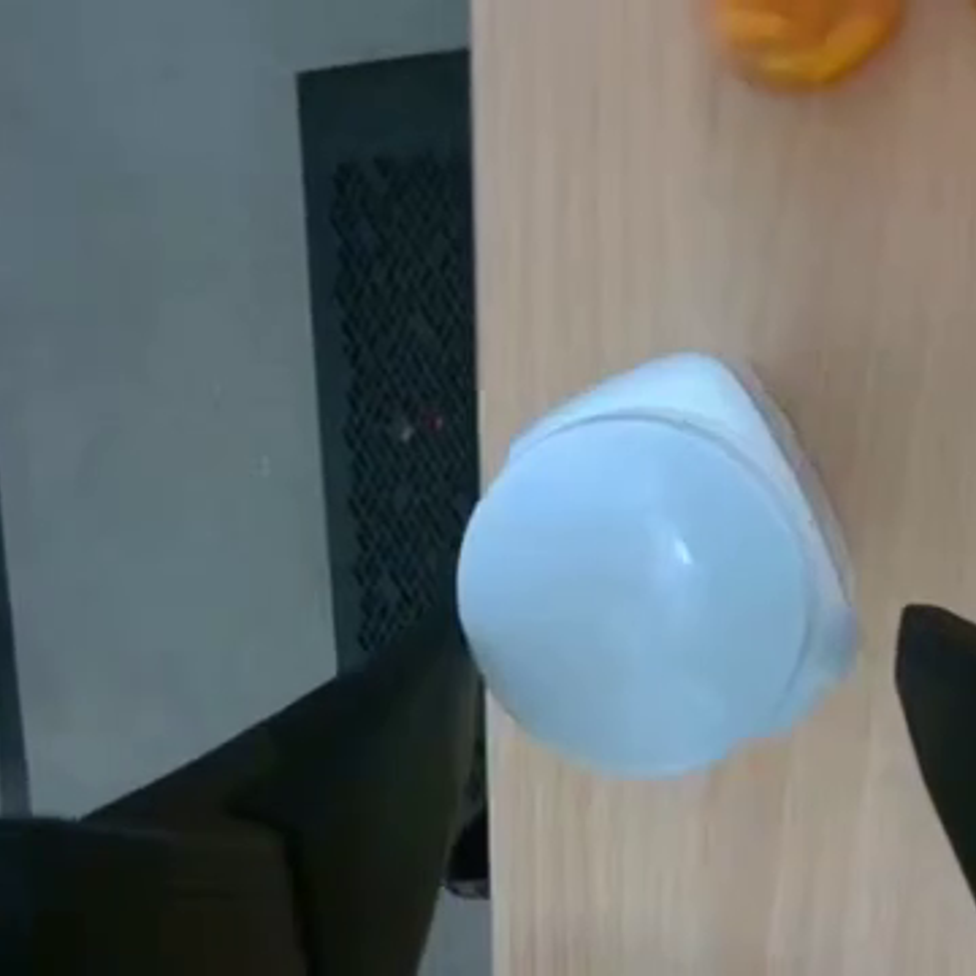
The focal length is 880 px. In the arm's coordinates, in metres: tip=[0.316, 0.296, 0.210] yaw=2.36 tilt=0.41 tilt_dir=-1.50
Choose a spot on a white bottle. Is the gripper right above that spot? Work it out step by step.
White bottle: at (652, 589)
Spot straight below the gripper: (686, 649)
Gap right in the picture ≈ 0.001 m
Gap up in the picture ≈ 0.011 m
Picture right, in the arm's axes = (cos(yaw), sin(yaw)) = (cos(2.36), sin(2.36)) = (-0.710, 0.704)
Picture up, in the arm's axes = (-sin(yaw), cos(yaw)) = (-0.704, -0.710)
Move = gap right * picture right + gap up * picture up = 0.001 * (-0.710, 0.704) + 0.011 * (-0.704, -0.710) = (-0.008, -0.007) m
New position = tip + move = (0.316, 0.296) + (-0.008, -0.007) = (0.308, 0.289) m
Distance to move = sqrt((-0.008)^2 + (-0.007)^2) = 0.011 m
Lined up (within 0.02 m)? 0.011 < 0.02, so yes
